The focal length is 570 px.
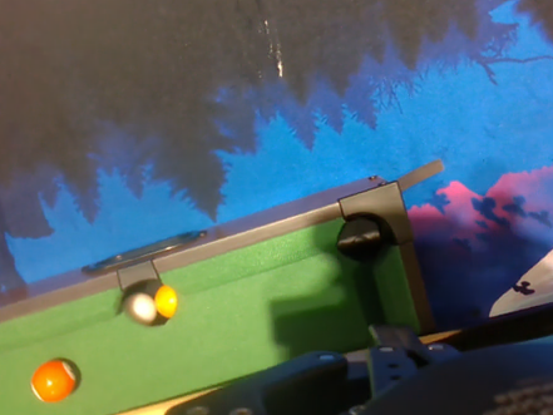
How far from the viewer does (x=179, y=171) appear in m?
0.42

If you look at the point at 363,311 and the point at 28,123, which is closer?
the point at 363,311

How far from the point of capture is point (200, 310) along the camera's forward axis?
0.38 m

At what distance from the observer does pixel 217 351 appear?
0.39 meters

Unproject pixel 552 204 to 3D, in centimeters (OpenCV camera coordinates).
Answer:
(20.6, -0.2, 41.9)

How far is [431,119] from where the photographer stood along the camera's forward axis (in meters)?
0.41

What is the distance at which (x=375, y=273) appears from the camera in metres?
0.36

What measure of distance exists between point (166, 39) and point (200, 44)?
2.4 centimetres

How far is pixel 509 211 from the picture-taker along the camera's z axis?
1.377ft

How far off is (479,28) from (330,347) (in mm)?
249

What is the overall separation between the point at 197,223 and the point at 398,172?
0.15 meters

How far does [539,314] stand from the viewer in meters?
0.34

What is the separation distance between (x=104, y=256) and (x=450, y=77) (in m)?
0.29

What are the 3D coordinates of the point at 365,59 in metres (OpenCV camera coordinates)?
(0.064, -0.106, 0.406)

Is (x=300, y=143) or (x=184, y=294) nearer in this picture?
(x=184, y=294)

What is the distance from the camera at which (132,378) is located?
38.9cm

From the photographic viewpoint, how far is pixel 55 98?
1.352 feet

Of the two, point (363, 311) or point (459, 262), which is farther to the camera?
point (459, 262)

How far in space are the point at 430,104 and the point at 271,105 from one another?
0.380 ft

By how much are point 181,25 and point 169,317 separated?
20.3cm

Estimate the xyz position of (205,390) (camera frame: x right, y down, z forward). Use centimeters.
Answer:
(-4.9, 12.5, 39.1)
